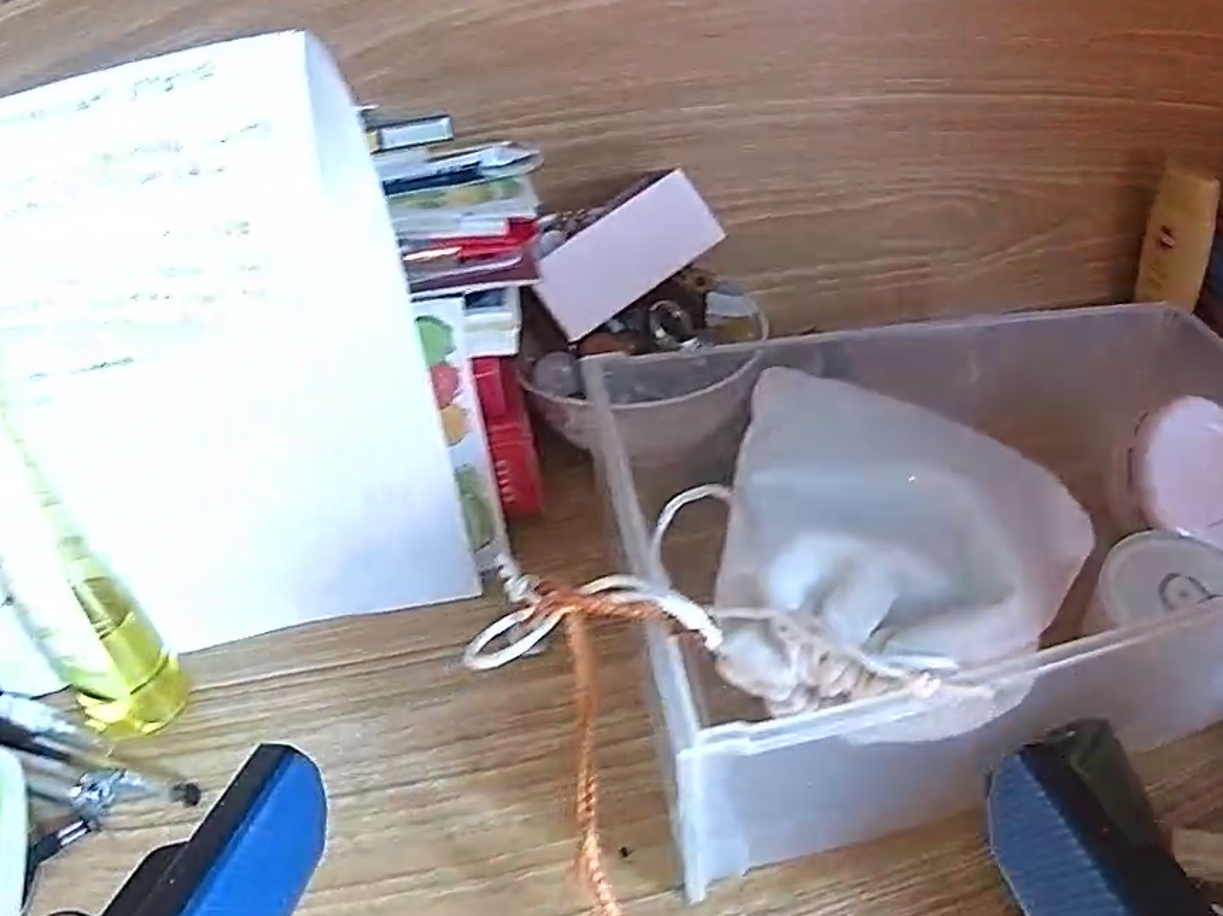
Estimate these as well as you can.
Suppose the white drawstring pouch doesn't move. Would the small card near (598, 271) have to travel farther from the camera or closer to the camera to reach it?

closer

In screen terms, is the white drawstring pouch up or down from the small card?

down

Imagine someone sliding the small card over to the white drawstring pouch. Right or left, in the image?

right

